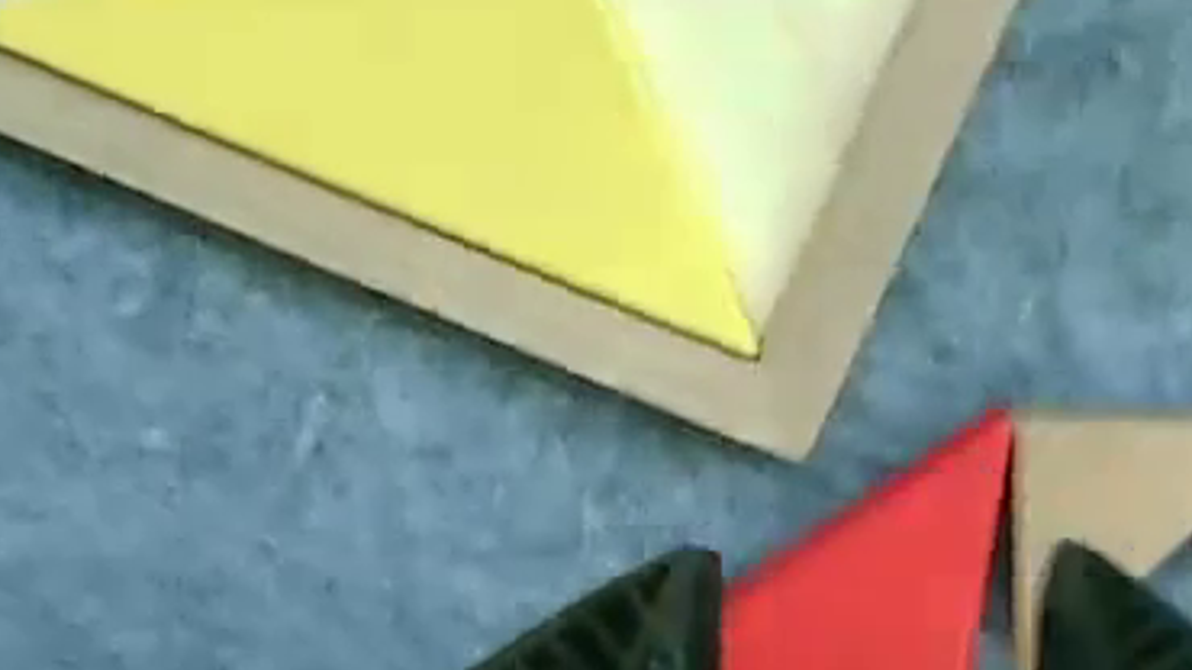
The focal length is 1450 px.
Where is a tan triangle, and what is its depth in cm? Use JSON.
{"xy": [1129, 488], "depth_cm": 16.9}
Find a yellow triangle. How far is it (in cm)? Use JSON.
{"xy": [397, 30], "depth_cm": 16.0}
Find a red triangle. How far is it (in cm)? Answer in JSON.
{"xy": [855, 626], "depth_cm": 17.4}
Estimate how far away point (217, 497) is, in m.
0.182
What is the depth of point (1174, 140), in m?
0.170
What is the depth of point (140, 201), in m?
0.174
